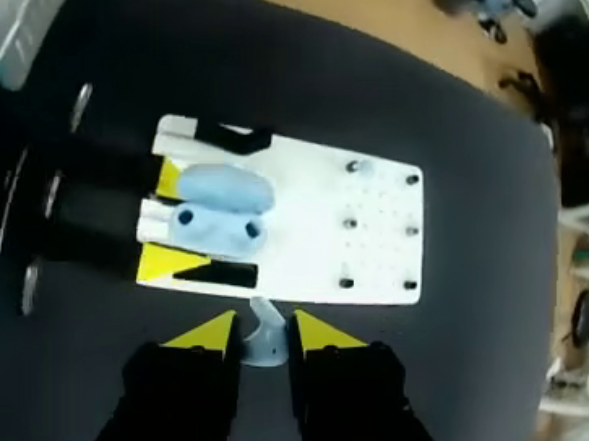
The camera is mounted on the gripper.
Prompt: Please report the distance between the lens and the white stand board at [356, 239]. Use cm. Roughly is fine.
Response: approximately 35 centimetres

Prompt: Please report the distance between the lens and the point at [474, 274]. Use cm. Roughly is fine.
Response: approximately 41 centimetres

Prompt: Please report the distance between the lens and the point at [31, 326]. Use cm. Roughly is fine.
Response: approximately 24 centimetres

Prompt: Please report the distance between the lens and the point at [490, 0]. Use cm. Roughly is fine.
Response: approximately 158 centimetres

Prompt: Please report the distance between the lens and the point at [179, 7]. Use cm. Roughly is fine.
Response: approximately 33 centimetres

Prompt: Please report the distance between the lens and the point at [443, 323]. Use cm. Roughly is fine.
Response: approximately 38 centimetres

Prompt: So how far is the point at [443, 323] from the white stand board at [356, 239]? Use cm. Roughly is fine.
Response: approximately 16 centimetres

